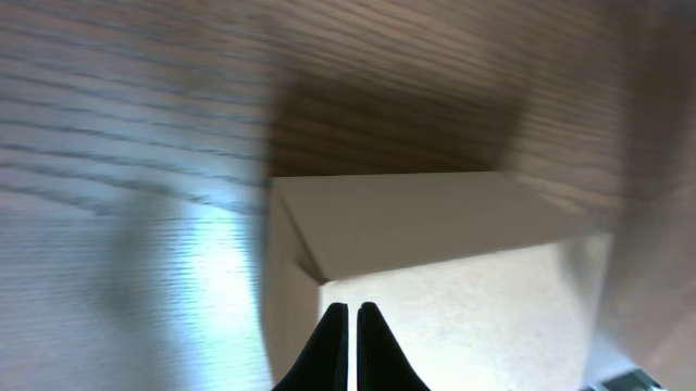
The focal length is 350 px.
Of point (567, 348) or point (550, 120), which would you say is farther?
point (550, 120)

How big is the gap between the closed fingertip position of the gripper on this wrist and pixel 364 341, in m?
0.024

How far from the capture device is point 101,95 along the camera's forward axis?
16.3cm

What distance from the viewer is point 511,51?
0.799ft

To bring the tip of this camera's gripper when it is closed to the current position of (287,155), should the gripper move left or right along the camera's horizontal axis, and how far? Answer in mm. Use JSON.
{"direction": "left", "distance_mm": 37}

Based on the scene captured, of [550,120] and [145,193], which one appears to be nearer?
[145,193]

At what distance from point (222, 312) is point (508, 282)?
0.628 ft

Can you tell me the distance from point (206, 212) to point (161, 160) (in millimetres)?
40

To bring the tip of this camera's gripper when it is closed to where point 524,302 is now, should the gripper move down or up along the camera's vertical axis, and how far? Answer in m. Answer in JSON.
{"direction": "down", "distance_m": 0.026}

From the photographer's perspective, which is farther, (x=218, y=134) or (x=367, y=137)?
(x=367, y=137)

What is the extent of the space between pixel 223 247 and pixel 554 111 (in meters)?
0.277

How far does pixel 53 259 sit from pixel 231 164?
0.350 ft

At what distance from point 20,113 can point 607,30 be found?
37.4cm

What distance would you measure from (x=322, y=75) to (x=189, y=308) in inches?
7.01

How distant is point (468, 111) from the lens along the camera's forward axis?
253 mm

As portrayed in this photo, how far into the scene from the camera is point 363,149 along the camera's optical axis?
0.234m

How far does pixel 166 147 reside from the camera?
0.185 metres

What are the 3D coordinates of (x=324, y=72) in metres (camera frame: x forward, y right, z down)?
(0.199, -0.015, -0.070)

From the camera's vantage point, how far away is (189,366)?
0.872 ft

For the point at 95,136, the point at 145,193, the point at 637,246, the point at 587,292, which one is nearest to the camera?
the point at 95,136

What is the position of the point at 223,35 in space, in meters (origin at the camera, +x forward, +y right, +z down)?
(0.171, -0.062, -0.079)

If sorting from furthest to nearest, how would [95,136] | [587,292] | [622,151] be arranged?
[622,151], [587,292], [95,136]

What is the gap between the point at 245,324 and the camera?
0.267m

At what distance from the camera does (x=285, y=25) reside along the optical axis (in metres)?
0.180

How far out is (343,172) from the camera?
0.236 meters

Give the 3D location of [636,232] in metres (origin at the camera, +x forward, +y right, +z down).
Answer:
(0.465, 0.381, 0.049)

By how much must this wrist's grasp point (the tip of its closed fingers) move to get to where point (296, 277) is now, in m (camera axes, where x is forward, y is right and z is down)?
(0.075, -0.025, 0.005)
